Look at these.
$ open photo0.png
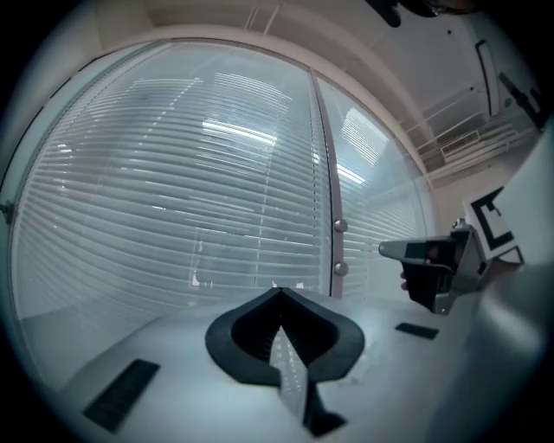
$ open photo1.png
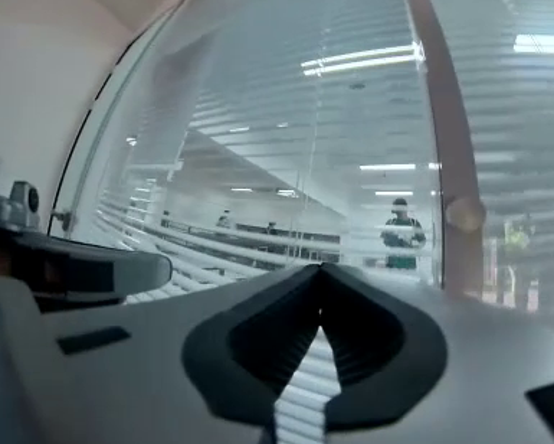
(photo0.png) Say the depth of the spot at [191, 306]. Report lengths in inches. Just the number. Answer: 6.7
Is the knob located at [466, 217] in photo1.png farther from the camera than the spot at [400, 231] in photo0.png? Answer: No.
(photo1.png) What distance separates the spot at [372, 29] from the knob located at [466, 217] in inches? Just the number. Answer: 12.8
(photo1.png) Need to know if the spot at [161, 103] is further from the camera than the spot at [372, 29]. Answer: Yes.
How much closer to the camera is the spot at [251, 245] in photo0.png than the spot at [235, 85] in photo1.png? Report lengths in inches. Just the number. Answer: 5.4
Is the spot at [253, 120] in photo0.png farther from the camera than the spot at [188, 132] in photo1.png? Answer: No.
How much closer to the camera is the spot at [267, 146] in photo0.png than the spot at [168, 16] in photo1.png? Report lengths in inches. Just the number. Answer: 23.6
